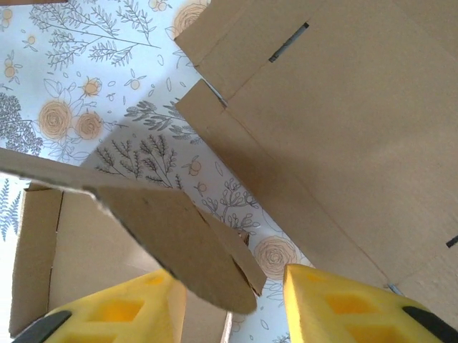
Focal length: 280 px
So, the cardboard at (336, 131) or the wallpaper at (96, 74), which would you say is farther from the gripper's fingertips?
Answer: The wallpaper
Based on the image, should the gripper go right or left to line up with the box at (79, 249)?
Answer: Left
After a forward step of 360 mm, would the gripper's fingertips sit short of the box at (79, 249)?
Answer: No
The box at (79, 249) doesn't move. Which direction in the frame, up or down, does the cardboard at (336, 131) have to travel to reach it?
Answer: Down
